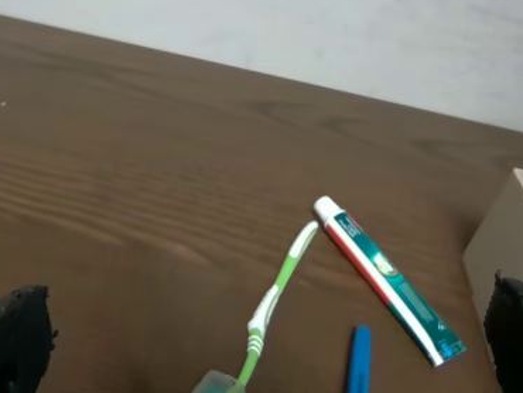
Q: What is the up/down distance the TCP must travel in the tool frame to align with the toothpaste tube at <437, 341>? In cm, please.
A: down 16.8
Q: What's the horizontal offset of the toothpaste tube at <437, 341> from the tool tip in this view? In cm, please.
A: right 11.2
Q: would 20 centimetres of forward travel leave the gripper short of the toothbrush at <259, 324>
A: Nope
Q: Given the gripper's current pointing direction, how far ahead of the fingertips is the toothpaste tube at <437, 341>? In cm, please. Just the number.
A: 13.5
